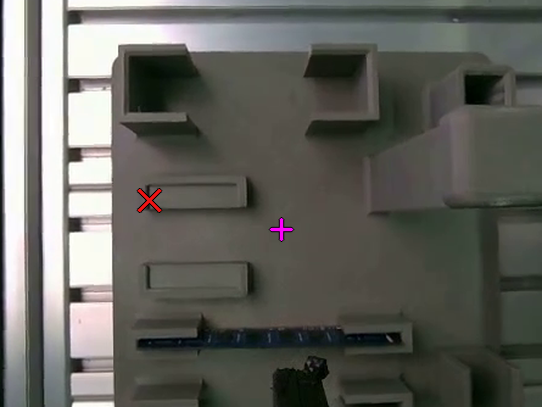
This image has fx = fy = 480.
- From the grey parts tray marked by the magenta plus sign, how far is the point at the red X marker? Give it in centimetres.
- 7.4 cm
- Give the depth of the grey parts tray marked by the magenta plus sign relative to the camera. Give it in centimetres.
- 27.0 cm
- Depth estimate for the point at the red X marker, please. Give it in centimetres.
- 25.9 cm
